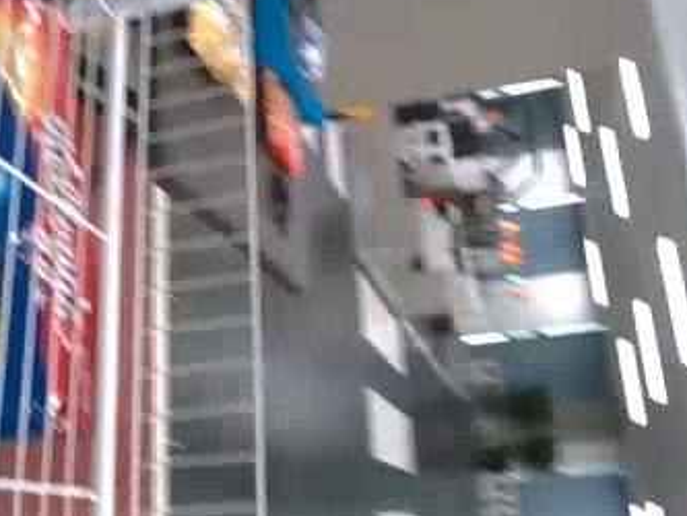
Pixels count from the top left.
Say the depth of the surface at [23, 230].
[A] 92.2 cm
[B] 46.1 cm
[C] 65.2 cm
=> B
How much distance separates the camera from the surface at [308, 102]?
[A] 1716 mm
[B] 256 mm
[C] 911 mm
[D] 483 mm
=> A
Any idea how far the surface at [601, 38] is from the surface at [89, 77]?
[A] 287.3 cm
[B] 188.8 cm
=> B
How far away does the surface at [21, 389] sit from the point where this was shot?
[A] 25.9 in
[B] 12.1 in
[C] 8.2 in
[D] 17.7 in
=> D
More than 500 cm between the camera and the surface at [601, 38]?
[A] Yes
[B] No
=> B
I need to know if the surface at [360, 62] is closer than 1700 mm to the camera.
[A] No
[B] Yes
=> A
